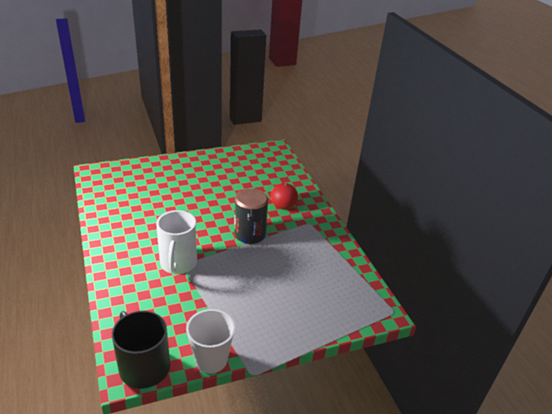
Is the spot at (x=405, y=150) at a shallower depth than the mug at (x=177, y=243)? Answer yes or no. No.
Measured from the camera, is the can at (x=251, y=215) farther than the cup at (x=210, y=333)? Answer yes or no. Yes.
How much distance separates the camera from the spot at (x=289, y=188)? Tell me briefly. Approximately 130.1 cm.
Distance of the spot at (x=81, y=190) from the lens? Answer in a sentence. The depth is 134.0 cm.
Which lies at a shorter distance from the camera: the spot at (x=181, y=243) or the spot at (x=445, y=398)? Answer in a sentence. The closer one is the spot at (x=181, y=243).
